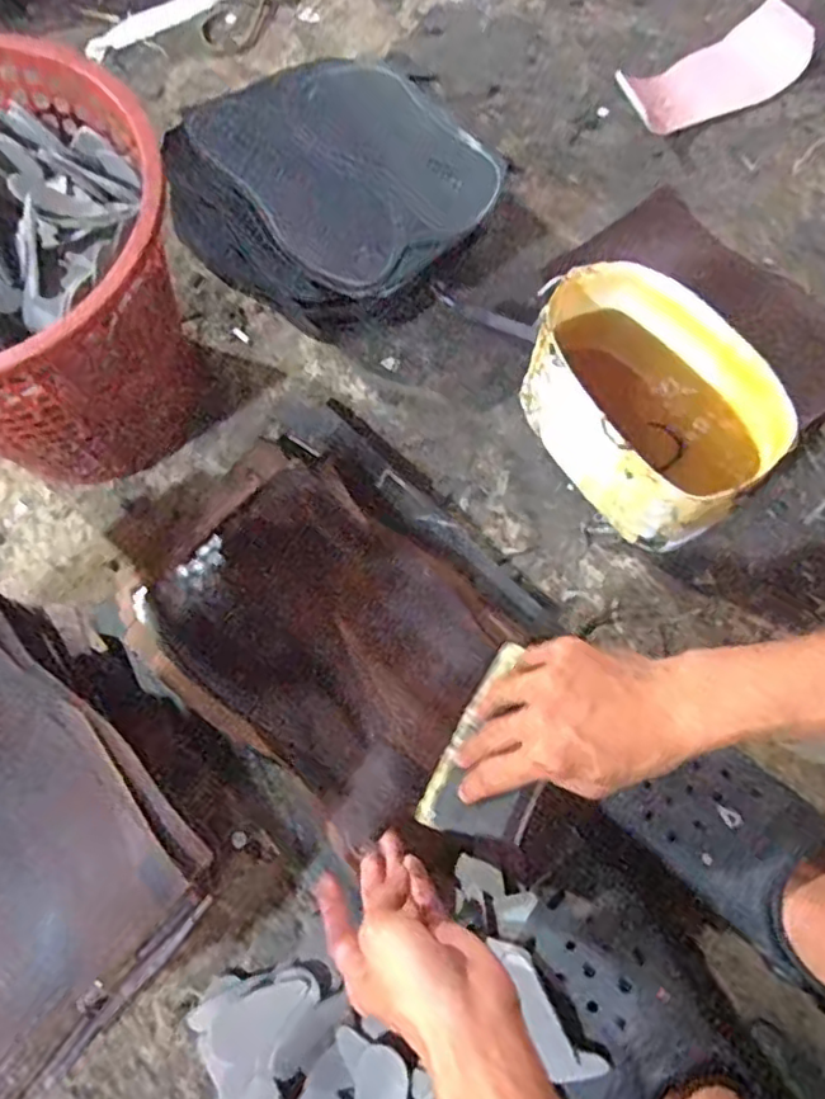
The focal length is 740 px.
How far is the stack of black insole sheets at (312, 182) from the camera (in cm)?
68.4
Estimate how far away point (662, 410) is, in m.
0.529
